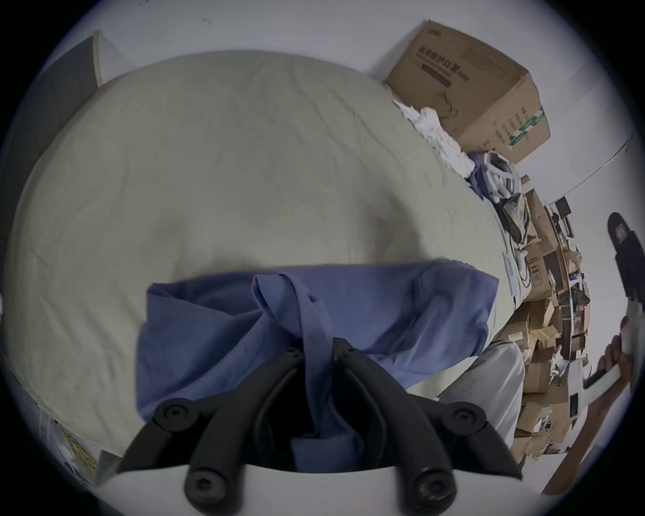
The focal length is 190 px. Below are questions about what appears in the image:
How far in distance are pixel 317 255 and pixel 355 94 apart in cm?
55.3

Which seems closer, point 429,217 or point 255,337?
point 255,337

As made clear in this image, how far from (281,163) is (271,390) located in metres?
0.26

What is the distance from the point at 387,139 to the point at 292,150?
0.25 m

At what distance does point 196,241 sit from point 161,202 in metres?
0.08

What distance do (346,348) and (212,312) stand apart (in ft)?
0.36

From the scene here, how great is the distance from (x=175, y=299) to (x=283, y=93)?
443mm

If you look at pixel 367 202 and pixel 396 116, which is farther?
pixel 396 116

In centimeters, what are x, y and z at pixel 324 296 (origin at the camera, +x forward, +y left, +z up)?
(19.1, -0.1, -3.8)

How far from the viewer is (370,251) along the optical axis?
9.33 inches

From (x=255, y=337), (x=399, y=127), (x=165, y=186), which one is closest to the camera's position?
(x=255, y=337)

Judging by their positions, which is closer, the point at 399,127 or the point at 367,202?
the point at 367,202

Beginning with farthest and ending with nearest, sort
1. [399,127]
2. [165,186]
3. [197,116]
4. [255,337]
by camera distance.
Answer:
[399,127], [197,116], [165,186], [255,337]

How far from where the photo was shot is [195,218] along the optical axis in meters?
0.18

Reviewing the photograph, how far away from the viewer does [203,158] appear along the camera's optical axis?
0.20 meters

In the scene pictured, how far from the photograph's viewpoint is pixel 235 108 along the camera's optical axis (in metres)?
0.26

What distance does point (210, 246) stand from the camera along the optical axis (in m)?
0.17

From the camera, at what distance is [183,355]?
11.4 centimetres

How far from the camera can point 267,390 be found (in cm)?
6.0

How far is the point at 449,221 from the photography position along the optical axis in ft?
1.12

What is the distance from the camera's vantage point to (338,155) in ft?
0.93

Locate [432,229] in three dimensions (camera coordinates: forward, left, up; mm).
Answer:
(305, -198, 53)

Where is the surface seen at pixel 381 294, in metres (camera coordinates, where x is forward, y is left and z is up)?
(0.212, -0.068, -0.041)
